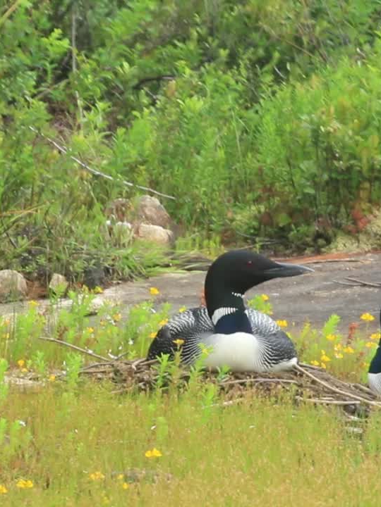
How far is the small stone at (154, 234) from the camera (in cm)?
2523.4
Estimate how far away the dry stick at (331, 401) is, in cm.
1514.8
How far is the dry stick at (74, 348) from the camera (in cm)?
1606.2
